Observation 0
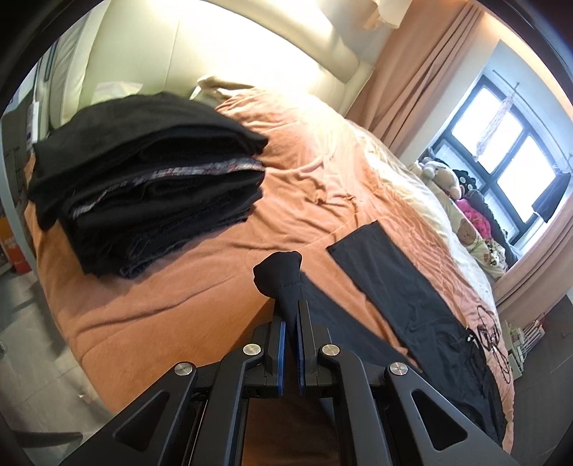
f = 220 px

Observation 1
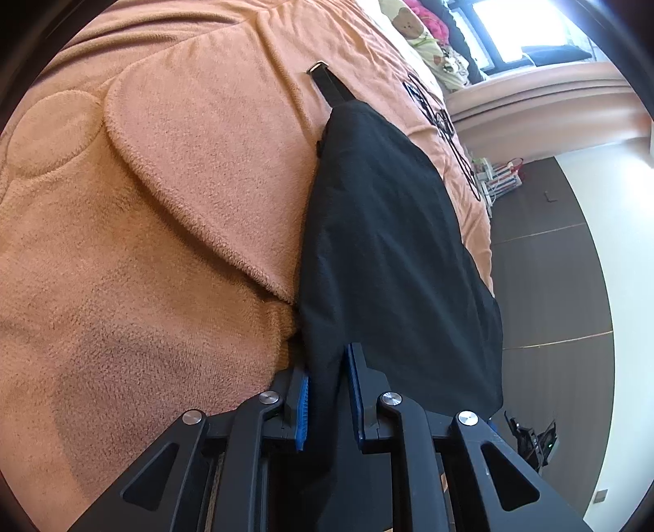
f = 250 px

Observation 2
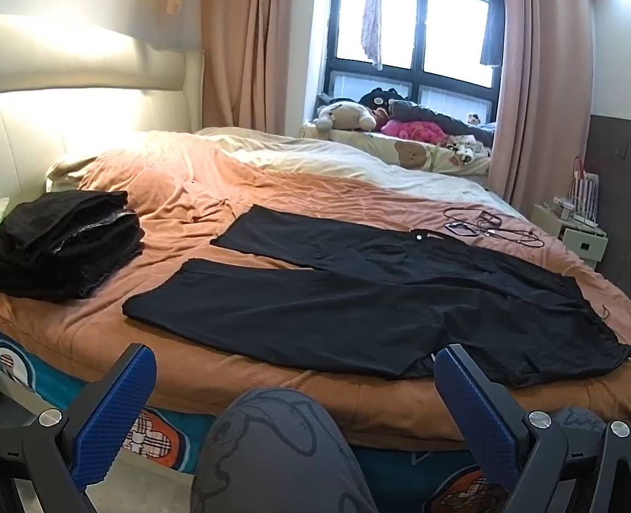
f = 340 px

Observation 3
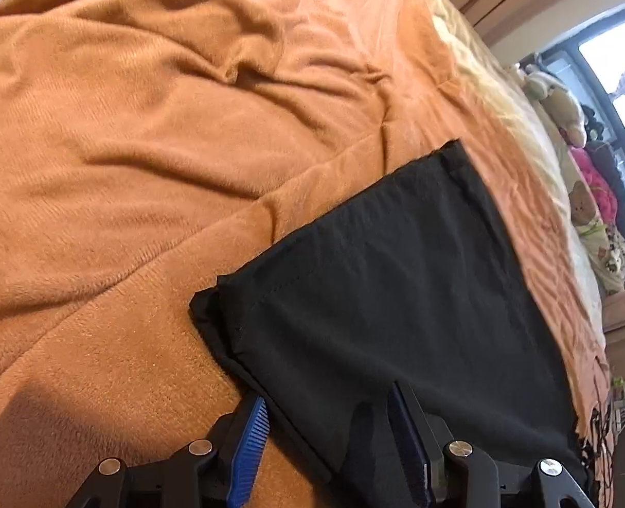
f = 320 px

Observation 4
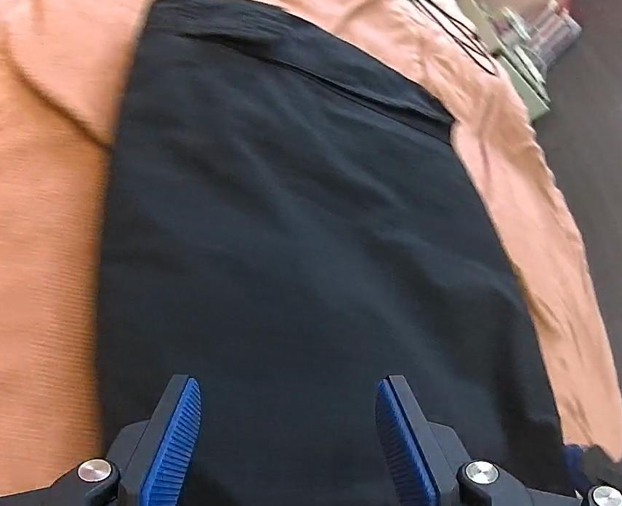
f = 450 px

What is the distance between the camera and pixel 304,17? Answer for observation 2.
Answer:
Close to 135.6 cm.
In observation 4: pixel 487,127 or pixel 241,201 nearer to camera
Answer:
Pixel 241,201 is nearer the lens.
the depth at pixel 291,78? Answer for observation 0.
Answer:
I'd estimate 77.6 cm.
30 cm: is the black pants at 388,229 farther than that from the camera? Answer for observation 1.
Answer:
No
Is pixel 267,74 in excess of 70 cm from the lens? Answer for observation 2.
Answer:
Yes
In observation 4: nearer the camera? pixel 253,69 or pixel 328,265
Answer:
It looks like pixel 328,265 is nearer.
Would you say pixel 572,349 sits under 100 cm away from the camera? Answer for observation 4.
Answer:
Yes
